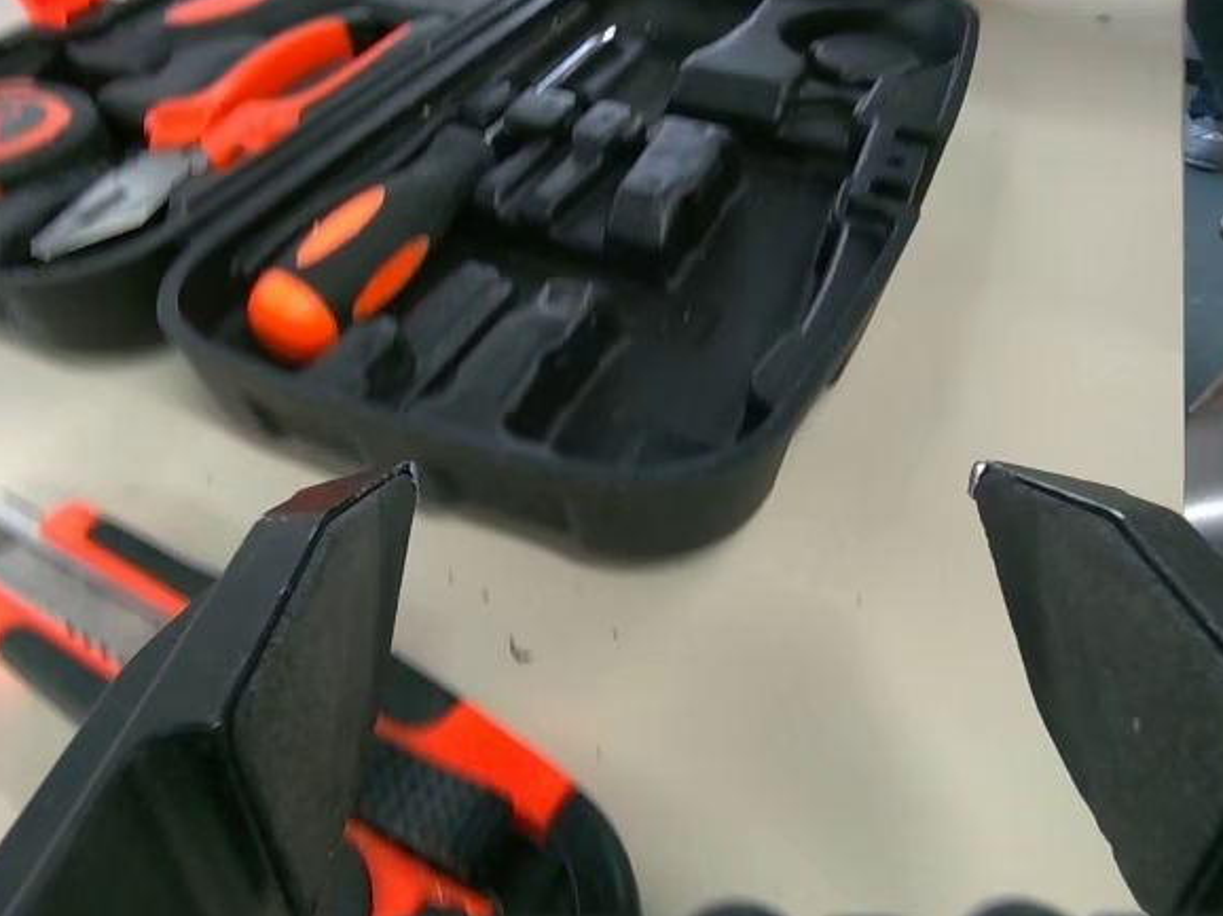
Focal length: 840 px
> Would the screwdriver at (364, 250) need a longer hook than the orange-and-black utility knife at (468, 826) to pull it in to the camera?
Yes
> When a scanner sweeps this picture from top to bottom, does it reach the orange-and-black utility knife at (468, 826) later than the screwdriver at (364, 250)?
Yes
